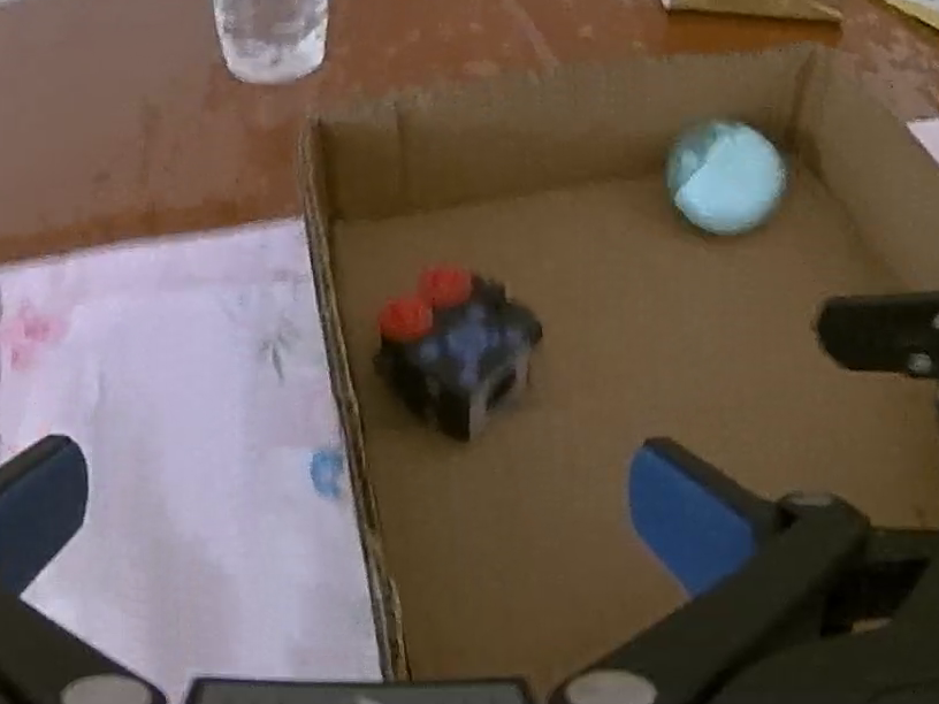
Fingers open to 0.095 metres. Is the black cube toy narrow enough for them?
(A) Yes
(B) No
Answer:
(A)
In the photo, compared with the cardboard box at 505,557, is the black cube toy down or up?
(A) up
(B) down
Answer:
(A)
